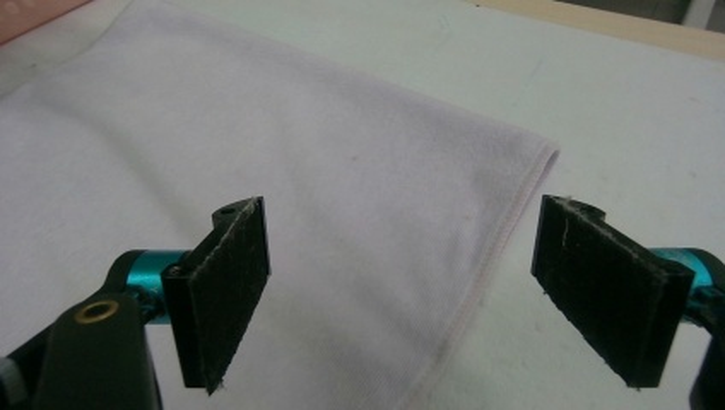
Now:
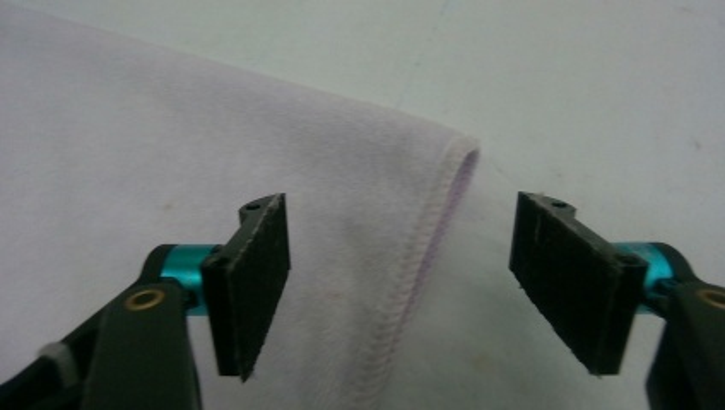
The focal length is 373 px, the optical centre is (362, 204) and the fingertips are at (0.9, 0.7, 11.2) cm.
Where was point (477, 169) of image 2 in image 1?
[553, 167]
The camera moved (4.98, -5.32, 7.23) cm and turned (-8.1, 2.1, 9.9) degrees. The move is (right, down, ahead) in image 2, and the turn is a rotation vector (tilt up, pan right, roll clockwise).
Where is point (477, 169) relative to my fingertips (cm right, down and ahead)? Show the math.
Match in image 1: (553, 167)
Lens distortion: small
Corrected for the turn = (553, 167) rotated by (8.1, -2.1, -9.9) degrees = (528, 82)
Parallax in y = 82 - 169 = -87 px
Pixels from centre = 82 - 204 = -122 px
Depth = (focal length * move down - pixels from centre * move ahead) / parallax = (373 * (-5.32) - (-122) * 7.23) / (-87) = (-1984.36 - (-882.06)) / (-87) = -1102.3 / (-87) = 12.7 cm
Right of the camera = (x - centre x) * depth / focal length = (477 - 362) * 12.7 / 373 = 3.9 cm
Down from the camera = (y - centre y) * depth / focal length = (169 - 204) * 12.7 / 373 = -1.2 cm
From the fingertips = (right, down, depth) - fingertips = (3.9, -1.2, 12.7) - (0.9, 0.7, 11.2) = (3.0, -1.9, 1.5) cm
Between the fingers? no
